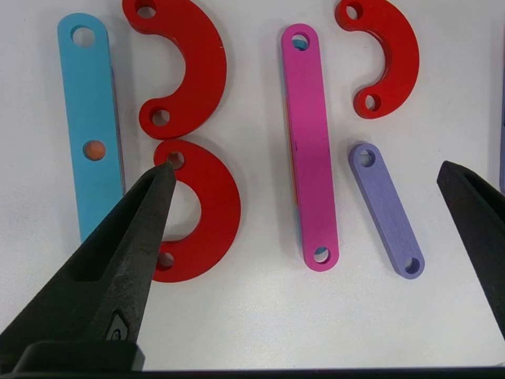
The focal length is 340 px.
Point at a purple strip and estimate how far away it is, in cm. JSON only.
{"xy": [386, 210], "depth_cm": 19.7}
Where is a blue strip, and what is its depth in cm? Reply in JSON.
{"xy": [89, 126], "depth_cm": 15.3}
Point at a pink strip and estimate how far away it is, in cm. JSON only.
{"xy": [310, 148], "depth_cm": 18.3}
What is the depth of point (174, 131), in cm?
16.7
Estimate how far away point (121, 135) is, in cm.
16.8
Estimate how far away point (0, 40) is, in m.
0.15
